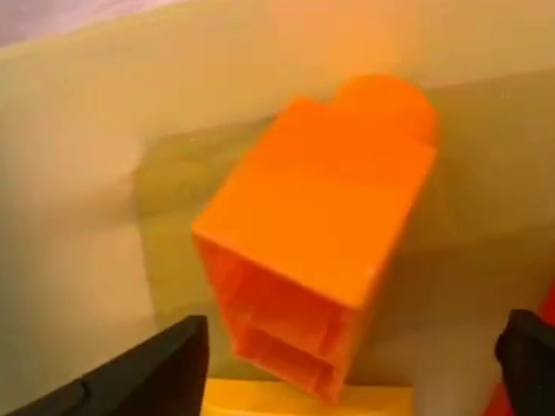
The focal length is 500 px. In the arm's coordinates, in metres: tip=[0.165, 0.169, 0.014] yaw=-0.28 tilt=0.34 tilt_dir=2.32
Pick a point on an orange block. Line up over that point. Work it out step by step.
Orange block: pixel (296, 228)
Where the gripper would land: (352, 333)
Error right in the picture ~ -0.006 m
Error up in the picture ~ 0.027 m
Picture right, in the arm's axes = (cos(yaw), sin(yaw)) = (cos(-0.28), sin(-0.28)) = (0.961, -0.276)
Picture up, in the arm's axes = (-sin(yaw), cos(yaw)) = (0.276, 0.961)
Move = error right * picture right + error up * picture up = -0.006 * (0.961, -0.276) + 0.027 * (0.276, 0.961) = (0.002, 0.028) m
New position = tip + move = (0.165, 0.169) + (0.002, 0.028) = (0.167, 0.197) m
Distance to move = sqrt(0.002**2 + 0.028**2) = 0.028 m
Lined up before moving (within 0.02 m)? 0.028 >= 0.02, so no
